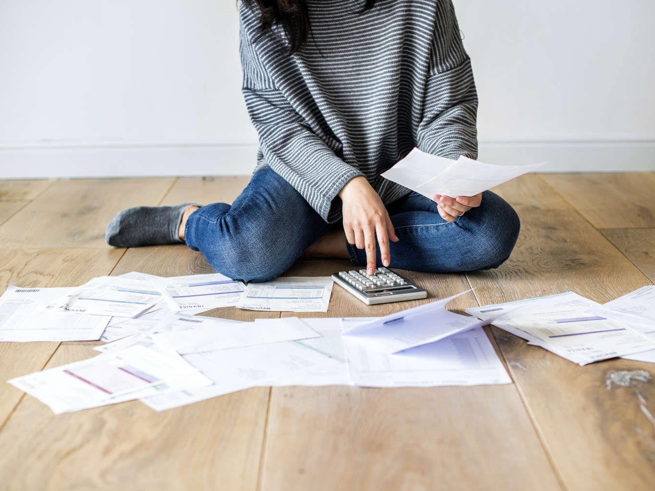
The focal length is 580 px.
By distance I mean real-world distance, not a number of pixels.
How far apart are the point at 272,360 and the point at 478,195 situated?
0.50m

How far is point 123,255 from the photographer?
1.40 m

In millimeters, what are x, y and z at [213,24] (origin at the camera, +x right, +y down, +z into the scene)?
(-386, -748, 1969)

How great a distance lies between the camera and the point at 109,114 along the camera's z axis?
6.82 ft

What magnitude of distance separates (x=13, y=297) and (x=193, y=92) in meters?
1.12

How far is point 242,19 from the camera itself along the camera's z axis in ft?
3.99

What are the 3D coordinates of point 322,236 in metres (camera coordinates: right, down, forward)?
(-0.01, -0.02, 1.32)

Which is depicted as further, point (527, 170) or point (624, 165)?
point (624, 165)

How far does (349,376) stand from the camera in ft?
2.70

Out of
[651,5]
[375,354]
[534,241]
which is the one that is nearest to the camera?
[375,354]

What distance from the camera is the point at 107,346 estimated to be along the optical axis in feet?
3.05

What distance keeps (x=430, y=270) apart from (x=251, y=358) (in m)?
0.50

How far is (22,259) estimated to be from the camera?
4.53ft

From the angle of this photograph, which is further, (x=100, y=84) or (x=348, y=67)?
(x=100, y=84)

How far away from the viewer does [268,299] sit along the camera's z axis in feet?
3.63

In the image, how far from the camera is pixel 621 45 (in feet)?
6.47

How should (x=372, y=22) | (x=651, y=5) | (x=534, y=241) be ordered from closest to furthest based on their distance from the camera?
(x=372, y=22), (x=534, y=241), (x=651, y=5)

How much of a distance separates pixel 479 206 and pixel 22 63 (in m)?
1.71

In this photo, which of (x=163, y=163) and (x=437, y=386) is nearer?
(x=437, y=386)

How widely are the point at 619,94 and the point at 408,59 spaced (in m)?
1.21

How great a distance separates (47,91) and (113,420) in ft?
5.49

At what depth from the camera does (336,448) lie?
2.26 feet

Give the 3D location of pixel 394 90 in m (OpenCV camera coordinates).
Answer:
(0.14, -0.32, 1.19)
